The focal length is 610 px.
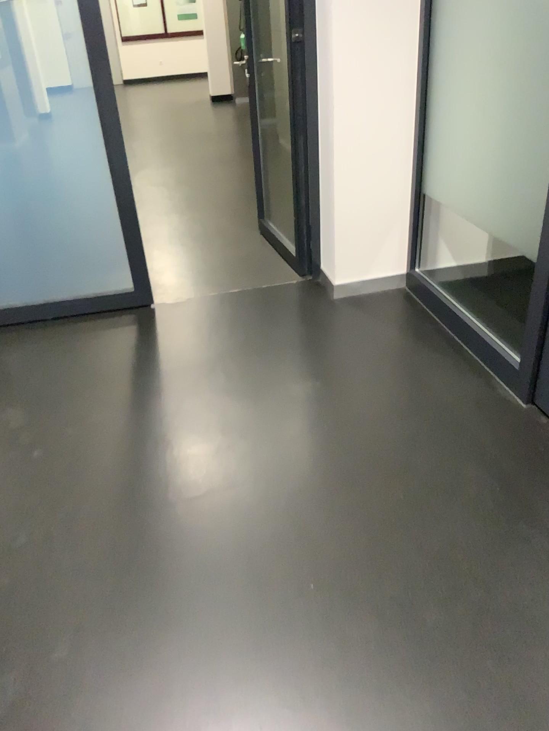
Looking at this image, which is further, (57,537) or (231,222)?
(231,222)

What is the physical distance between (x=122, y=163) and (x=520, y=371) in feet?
6.83

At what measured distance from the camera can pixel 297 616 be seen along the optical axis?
5.20ft

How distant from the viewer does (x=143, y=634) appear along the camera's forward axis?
1.57m

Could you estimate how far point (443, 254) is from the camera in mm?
3244

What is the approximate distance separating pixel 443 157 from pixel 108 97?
5.18 feet

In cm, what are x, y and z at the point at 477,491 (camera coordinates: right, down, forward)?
(64, 42, 193)

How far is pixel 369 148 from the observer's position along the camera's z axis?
2893 mm

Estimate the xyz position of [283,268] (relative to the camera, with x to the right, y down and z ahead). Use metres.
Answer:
(0.06, -0.53, 3.64)

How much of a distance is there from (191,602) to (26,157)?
2205mm

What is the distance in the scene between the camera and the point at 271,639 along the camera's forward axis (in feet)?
5.03

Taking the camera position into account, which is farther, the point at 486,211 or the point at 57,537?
the point at 486,211

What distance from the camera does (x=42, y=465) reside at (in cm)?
219

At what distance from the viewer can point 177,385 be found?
8.43ft

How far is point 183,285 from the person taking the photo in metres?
3.47

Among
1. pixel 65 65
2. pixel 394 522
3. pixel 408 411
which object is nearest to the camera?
pixel 394 522

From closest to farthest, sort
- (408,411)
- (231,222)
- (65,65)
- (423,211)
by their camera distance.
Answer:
(408,411) < (65,65) < (423,211) < (231,222)

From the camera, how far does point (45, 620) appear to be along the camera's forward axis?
1.63m

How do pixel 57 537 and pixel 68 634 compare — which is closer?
pixel 68 634

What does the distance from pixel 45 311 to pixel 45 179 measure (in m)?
0.68

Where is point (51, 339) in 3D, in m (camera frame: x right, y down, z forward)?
(-1.10, -0.09, 3.03)

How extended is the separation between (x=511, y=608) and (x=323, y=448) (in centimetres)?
80

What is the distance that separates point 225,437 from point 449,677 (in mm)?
1106
